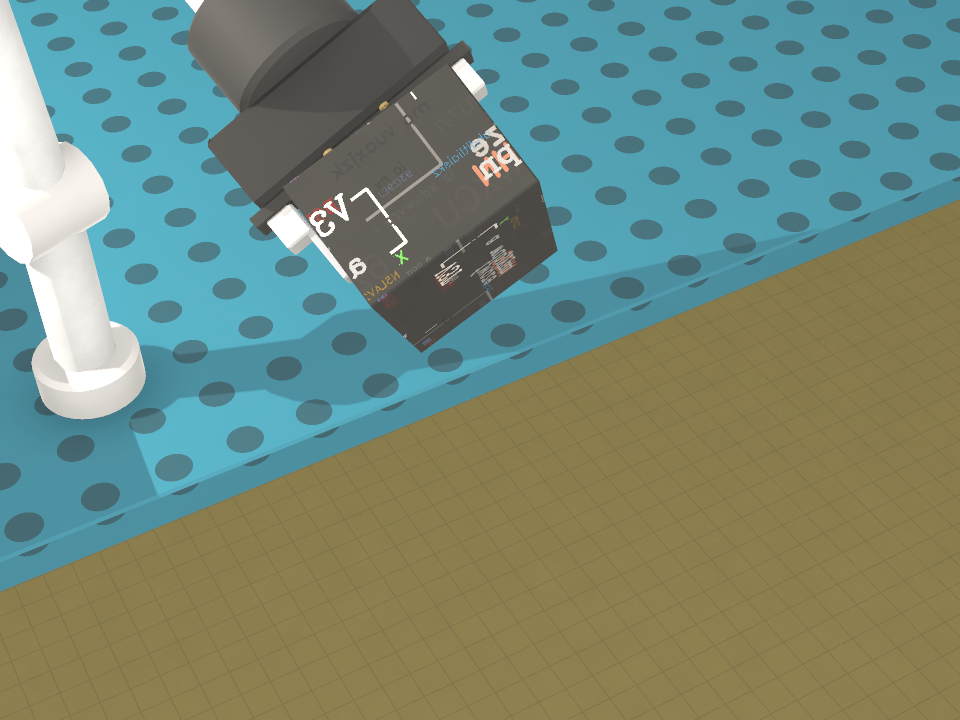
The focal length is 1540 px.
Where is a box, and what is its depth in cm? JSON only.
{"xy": [428, 209], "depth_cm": 64.3}
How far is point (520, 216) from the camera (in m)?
0.673
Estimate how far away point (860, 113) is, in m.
1.348
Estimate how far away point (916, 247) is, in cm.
240.6
